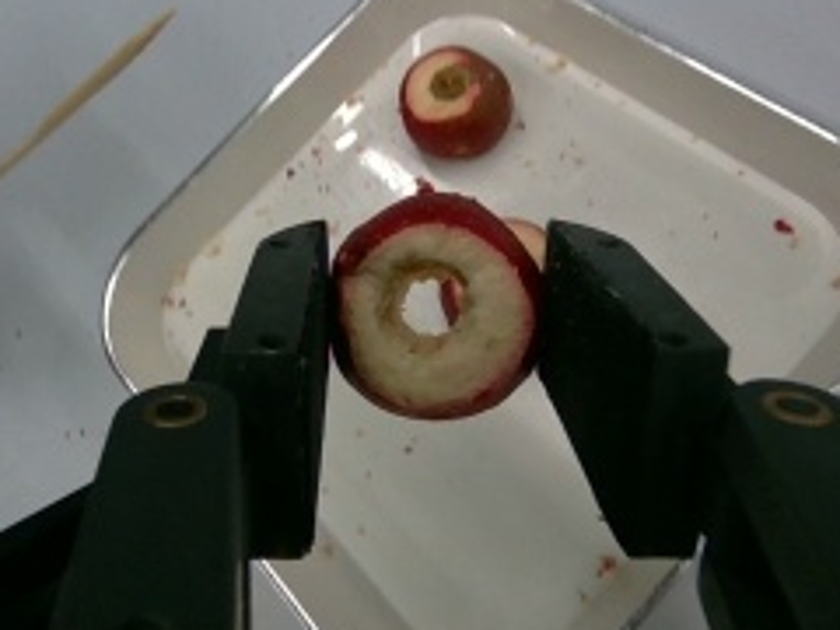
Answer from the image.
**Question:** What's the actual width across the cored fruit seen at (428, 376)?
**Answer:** 2.2 centimeters

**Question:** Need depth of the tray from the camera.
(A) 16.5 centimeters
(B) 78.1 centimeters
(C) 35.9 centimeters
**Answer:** (A) 16.5 centimeters

